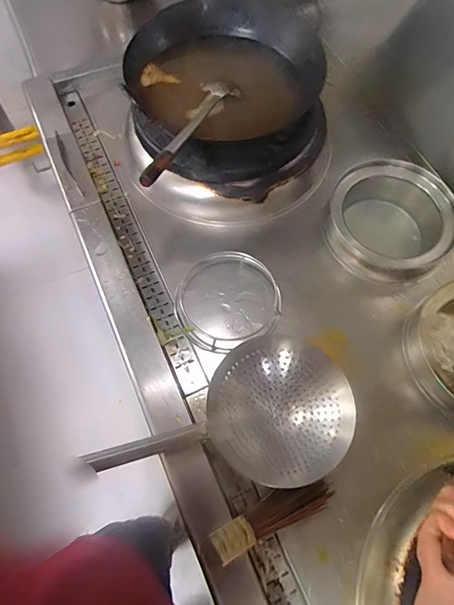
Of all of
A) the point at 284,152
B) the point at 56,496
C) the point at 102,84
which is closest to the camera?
the point at 284,152

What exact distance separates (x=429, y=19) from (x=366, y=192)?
889 mm

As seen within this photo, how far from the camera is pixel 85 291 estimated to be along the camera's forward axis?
1953mm

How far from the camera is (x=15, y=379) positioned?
71.45 inches

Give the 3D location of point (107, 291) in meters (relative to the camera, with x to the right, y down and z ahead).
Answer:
(-0.278, -0.026, 0.911)

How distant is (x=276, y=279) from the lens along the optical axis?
3.357 feet

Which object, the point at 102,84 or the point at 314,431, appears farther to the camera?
the point at 102,84

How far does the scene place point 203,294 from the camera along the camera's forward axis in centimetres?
92.1

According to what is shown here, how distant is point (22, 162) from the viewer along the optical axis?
1670 millimetres

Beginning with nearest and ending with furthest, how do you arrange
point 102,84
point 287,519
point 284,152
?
point 287,519 → point 284,152 → point 102,84

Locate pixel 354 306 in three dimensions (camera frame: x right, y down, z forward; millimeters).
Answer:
(319, 11, 986)

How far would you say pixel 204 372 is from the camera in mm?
849

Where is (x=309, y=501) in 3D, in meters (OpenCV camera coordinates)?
(0.151, 0.365, 0.722)

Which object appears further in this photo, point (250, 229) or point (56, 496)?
point (56, 496)

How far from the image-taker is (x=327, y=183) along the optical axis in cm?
99.0

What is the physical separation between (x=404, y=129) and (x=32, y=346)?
5.970ft

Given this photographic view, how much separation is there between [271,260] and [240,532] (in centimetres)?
61.9

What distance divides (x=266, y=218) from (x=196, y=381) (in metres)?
0.442

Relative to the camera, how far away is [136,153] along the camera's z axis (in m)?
1.007

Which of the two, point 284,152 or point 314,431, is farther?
point 284,152

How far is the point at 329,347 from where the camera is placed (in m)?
0.870

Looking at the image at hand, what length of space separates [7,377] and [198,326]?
1375 millimetres

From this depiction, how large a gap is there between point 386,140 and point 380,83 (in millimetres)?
194
